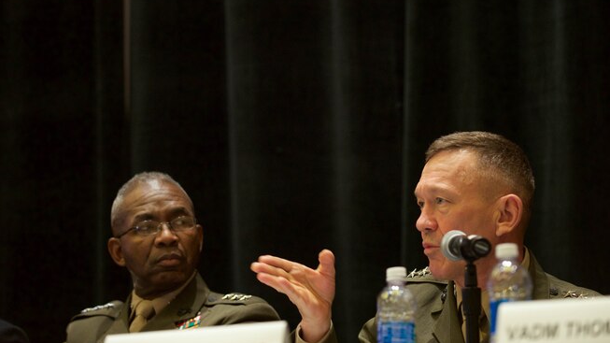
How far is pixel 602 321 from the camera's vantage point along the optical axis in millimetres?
3353

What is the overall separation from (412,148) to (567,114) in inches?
27.0

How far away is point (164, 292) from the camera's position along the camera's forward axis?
22.6ft

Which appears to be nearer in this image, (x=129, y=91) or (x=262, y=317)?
(x=262, y=317)

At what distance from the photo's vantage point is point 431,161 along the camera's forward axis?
5.72 metres

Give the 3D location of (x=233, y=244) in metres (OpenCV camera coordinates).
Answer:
(-0.29, 0.29, 7.31)

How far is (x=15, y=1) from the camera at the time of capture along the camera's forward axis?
8.13m

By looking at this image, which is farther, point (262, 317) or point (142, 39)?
point (142, 39)

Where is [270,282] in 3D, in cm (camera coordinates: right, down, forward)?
(-9, 30, 486)

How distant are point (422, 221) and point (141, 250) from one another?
5.86ft

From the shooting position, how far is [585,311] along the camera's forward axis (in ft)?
11.1

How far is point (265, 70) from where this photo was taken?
286 inches

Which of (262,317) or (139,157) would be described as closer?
(262,317)

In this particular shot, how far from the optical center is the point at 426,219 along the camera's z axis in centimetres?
547

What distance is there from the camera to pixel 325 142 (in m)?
7.25

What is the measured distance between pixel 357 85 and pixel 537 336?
387 cm

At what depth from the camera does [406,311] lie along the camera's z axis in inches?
179

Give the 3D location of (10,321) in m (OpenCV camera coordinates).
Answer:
(-1.26, 0.65, 7.78)

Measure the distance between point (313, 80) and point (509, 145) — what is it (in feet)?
5.55

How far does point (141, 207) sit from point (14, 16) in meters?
1.53

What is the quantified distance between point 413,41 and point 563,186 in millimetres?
895
